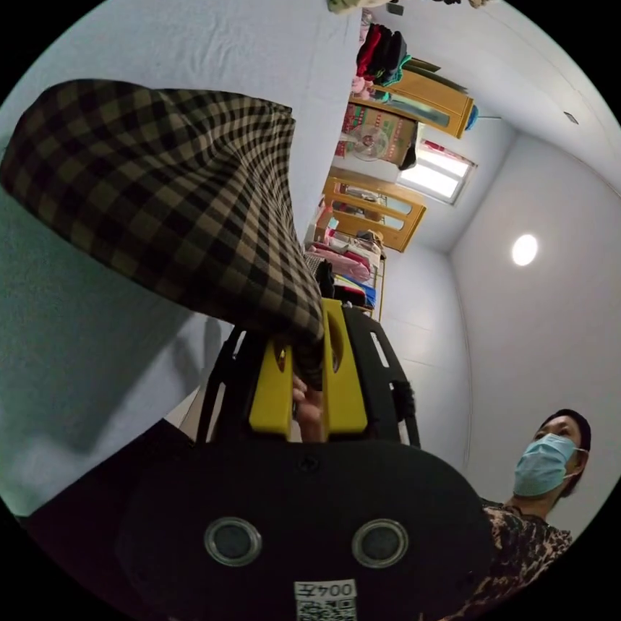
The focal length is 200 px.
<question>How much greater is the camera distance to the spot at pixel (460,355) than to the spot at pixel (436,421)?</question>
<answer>roughly 59 centimetres</answer>
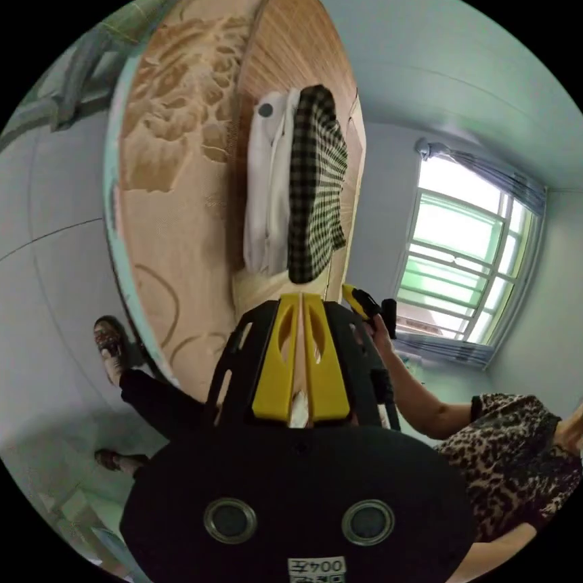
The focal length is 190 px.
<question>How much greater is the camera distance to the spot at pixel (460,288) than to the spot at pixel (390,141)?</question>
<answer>roughly 32 centimetres</answer>
